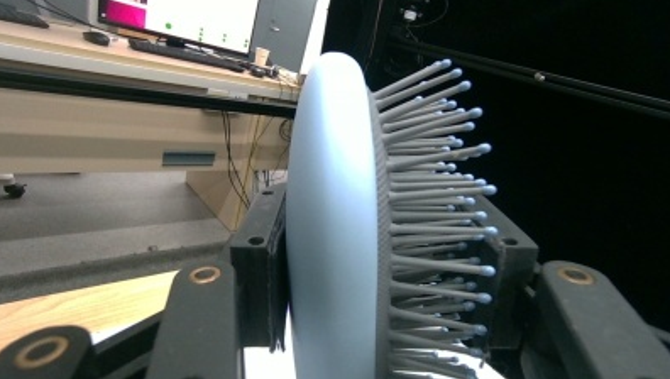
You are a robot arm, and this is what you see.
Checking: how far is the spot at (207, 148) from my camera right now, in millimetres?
1483 millimetres.

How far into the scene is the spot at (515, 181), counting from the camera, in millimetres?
1144 millimetres.

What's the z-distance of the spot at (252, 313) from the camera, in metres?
0.078 metres.

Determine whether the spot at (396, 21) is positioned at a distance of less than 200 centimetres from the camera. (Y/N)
Y.

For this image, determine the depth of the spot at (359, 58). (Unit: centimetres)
136.5 centimetres.

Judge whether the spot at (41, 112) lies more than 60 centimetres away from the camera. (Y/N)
Y.

